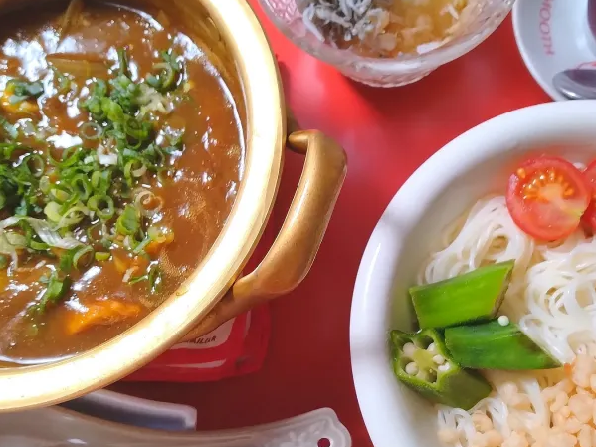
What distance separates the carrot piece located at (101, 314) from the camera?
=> The carrot piece located at (101, 314) sits about 29.6 centimetres away.
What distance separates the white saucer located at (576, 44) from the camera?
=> The white saucer located at (576, 44) sits about 37.7 centimetres away.
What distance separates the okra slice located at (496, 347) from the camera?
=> The okra slice located at (496, 347) sits about 31.1 centimetres away.
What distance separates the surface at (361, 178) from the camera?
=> The surface at (361, 178) sits about 36.3 centimetres away.
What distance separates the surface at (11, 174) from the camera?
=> The surface at (11, 174) sits about 30.6 centimetres away.
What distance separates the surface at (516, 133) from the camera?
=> The surface at (516, 133) sits about 31.7 centimetres away.
